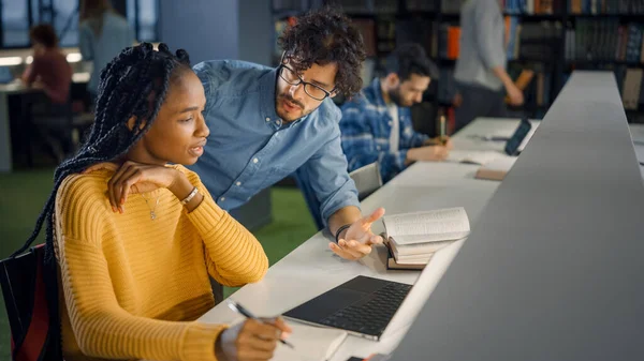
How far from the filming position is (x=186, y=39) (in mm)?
3807

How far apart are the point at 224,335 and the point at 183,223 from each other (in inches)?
21.7

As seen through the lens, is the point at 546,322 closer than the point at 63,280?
Yes

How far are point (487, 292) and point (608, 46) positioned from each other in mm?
5430

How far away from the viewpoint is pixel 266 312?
58.7 inches

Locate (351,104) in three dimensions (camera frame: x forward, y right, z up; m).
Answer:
(3.11, 0.13, 0.33)

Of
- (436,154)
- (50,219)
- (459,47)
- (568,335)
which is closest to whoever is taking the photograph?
(568,335)

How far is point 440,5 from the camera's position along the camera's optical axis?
229 inches

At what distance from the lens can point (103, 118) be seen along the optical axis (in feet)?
4.57

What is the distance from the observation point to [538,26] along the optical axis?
5.64m

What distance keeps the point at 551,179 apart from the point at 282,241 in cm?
313

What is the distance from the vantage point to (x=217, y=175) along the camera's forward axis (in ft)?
6.85

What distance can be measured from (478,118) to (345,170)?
120 inches

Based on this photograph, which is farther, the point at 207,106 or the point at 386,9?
the point at 386,9

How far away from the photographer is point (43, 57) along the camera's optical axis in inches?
248

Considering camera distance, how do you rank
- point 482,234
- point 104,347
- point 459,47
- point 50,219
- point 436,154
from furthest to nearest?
point 459,47 → point 436,154 → point 50,219 → point 104,347 → point 482,234

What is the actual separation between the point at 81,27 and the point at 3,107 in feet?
3.15

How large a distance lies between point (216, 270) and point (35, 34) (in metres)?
5.30

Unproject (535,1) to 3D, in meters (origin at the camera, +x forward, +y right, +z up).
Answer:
(5.57, 1.66, 1.39)

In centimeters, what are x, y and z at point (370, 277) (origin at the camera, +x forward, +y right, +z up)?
(169, 12, -23)

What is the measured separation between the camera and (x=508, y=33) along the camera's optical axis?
5.66 m

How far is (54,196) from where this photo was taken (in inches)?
53.7

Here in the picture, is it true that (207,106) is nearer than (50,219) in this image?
No
